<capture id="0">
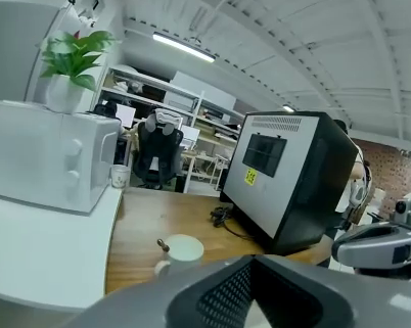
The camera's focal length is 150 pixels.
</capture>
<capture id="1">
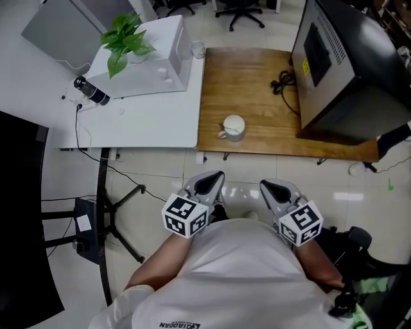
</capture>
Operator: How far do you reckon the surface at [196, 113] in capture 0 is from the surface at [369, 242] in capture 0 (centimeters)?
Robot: That's roughly 327.9 cm.
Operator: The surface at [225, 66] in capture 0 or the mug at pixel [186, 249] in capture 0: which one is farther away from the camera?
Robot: The surface at [225, 66] in capture 0 is farther.
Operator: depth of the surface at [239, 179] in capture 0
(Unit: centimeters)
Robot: The depth is 64.4 cm.
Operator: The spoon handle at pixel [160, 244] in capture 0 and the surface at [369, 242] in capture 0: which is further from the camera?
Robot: The spoon handle at pixel [160, 244] in capture 0, I'd say.
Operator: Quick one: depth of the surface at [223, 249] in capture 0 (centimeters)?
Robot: The camera is 44.6 cm from the surface at [223, 249] in capture 0.
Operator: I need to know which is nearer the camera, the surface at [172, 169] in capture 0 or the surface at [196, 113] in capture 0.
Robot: The surface at [172, 169] in capture 0.
